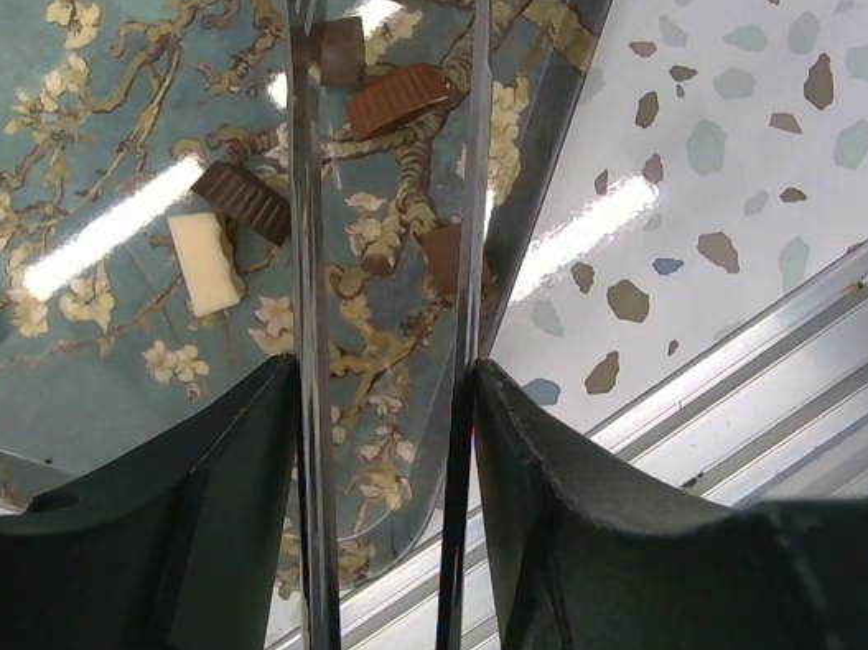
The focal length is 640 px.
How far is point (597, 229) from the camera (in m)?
0.248
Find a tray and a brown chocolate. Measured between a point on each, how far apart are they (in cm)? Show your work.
Tray: pixel (81, 33), depth ≈ 22.7 cm
Brown chocolate: pixel (410, 91), depth ≈ 21.2 cm
Gap across the image ≈ 12.1 cm
Depth gap = 22.7 - 21.2 = 1.5 cm
Distance = √(gap across the image² + depth gap²) = √(12.1² + 1.5²) = 12.2 cm
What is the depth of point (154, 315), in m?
0.241
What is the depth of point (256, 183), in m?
0.217
